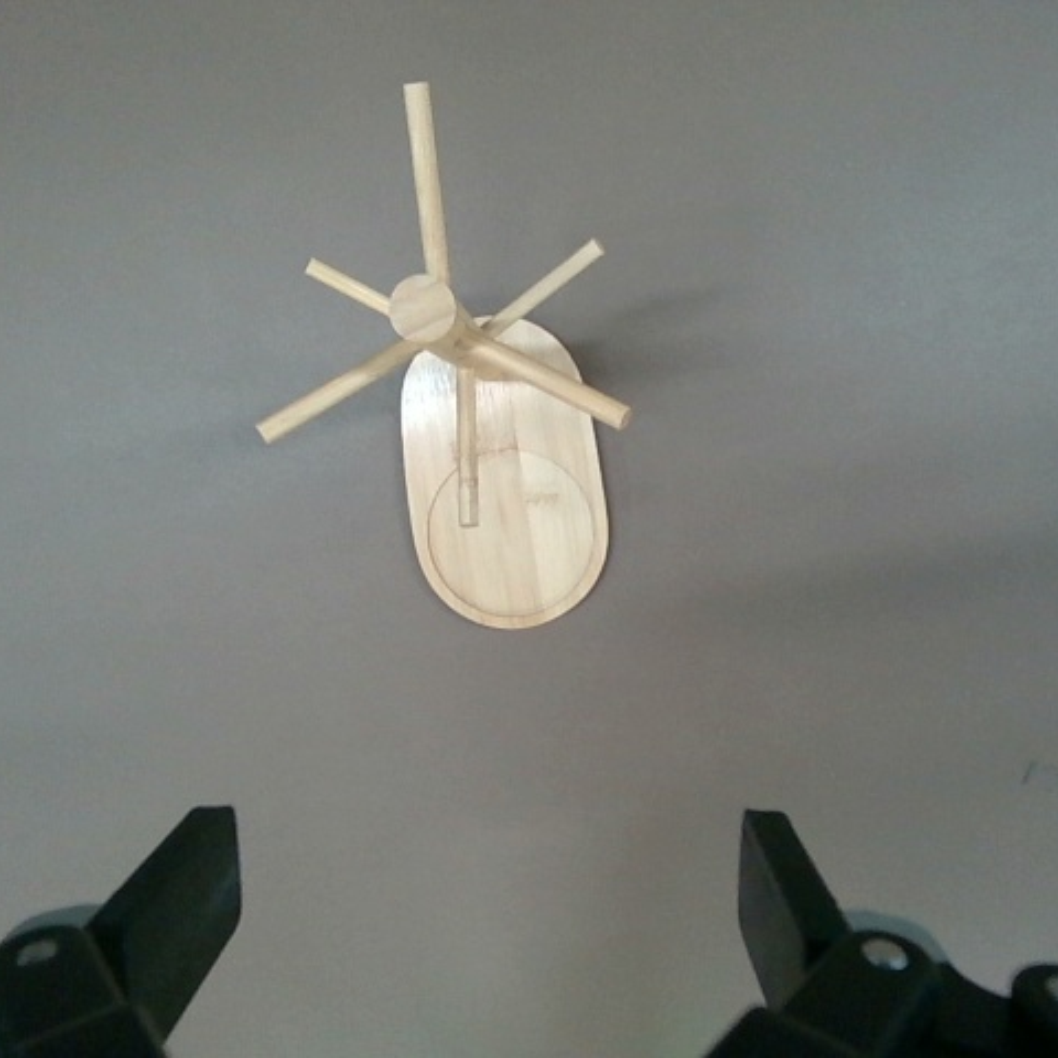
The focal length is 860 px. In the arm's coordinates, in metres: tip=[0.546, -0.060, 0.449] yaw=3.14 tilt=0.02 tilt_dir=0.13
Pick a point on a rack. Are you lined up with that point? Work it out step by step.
Rack: pixel (514, 530)
Going straight down, the gripper lands at: (541, 568)
Offset right in the picture ≈ -0.018 m
Offset up in the picture ≈ 0.028 m
Picture right, in the arm's axes = (cos(yaw), sin(yaw)) = (cos(3.14), sin(3.14)) = (-1.000, 0.002)
Picture up, in the arm's axes = (-sin(yaw), cos(yaw)) = (-0.002, -1.000)
Move = offset right · picture right + offset up · picture up = -0.018 · (-1.000, 0.002) + 0.028 · (-0.002, -1.000) = (0.018, -0.028) m
Goal = tip + move = (0.546, -0.060) + (0.018, -0.028) = (0.564, -0.088) m
Length of the move = √(0.018² + (-0.028)²) = 0.033 m
Lined up (within 0.02 m)? 0.033 ≥ 0.02, so no
